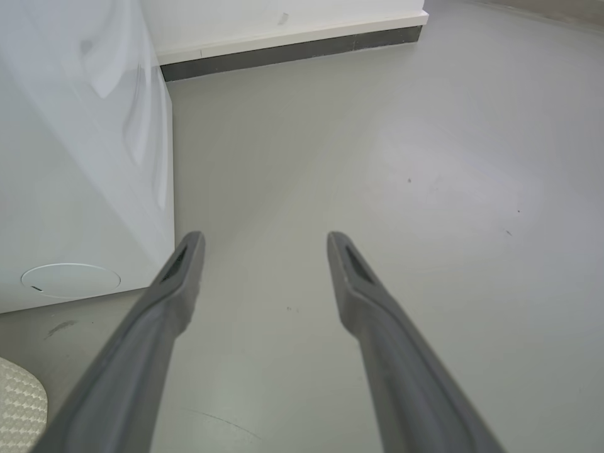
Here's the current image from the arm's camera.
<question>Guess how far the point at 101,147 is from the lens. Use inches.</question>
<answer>10.3</answer>
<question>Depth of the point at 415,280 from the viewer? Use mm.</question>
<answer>490</answer>
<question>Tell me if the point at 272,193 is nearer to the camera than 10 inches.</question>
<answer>No.</answer>
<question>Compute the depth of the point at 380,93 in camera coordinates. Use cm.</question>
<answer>75.4</answer>
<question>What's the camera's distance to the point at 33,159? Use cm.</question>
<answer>20.9</answer>
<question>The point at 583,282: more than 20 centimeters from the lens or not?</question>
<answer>Yes.</answer>
